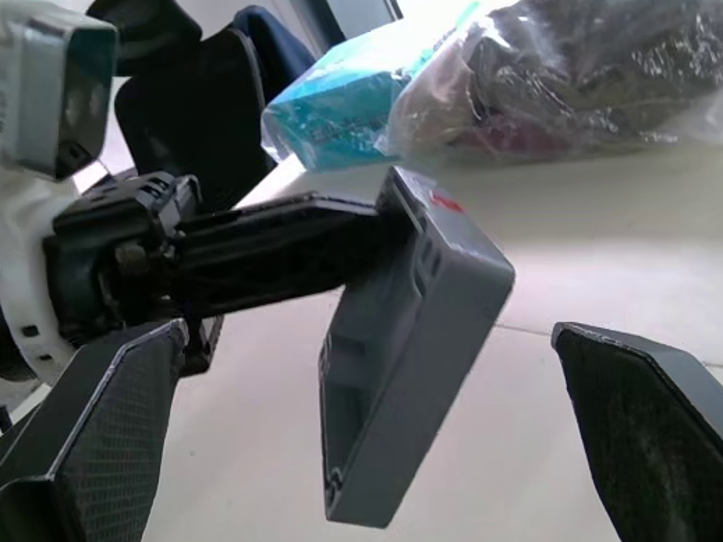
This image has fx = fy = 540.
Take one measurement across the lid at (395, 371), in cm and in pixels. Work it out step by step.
Actual span ≈ 7.6 cm
Opposite edges: (339, 522), (458, 208)
Span in the image = √((458 - 339)² + (522 - 208)²) = 336 px
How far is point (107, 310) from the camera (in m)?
0.151
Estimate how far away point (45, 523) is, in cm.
6.1
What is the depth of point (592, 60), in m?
0.334
